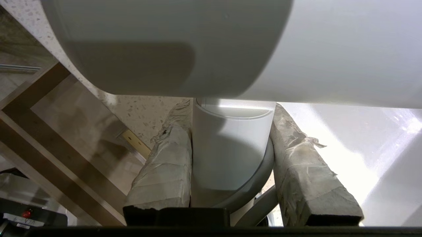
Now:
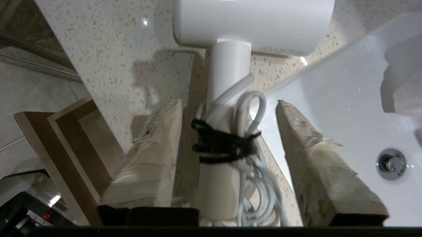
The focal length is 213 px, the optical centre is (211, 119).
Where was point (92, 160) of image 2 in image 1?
[60, 146]
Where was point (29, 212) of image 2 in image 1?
[5, 215]
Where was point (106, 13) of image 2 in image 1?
out of view
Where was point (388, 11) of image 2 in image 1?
out of view
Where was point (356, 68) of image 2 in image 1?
out of view
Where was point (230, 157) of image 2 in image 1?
moved
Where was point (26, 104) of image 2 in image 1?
out of view
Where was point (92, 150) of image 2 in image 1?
[57, 137]
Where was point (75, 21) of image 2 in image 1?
out of view
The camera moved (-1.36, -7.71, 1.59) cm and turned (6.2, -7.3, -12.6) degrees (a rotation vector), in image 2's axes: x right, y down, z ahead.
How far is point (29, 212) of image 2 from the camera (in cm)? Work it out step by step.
Same point in image 1: (5, 215)
Lens distortion: small
With the camera's turn undone = (5, 215) rotated by (-6.2, 7.3, 12.6) degrees = (28, 189)
Shift in y = 189 − 212 = -23 px
Pixels from centre = 189 − 119 = 70 px
Depth = (focal length × move down − pixels from centre × move ahead) / shift = (213 × (-7.71) − 70 × 1.59) / (-23) = (-1642.23 − 111.3) / (-23) = -1753.53 / (-23) = 76.2 cm
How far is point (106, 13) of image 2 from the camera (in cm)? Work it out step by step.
Same point in image 1: out of view, so can't triangulate
Depth ≈ 23.7 cm
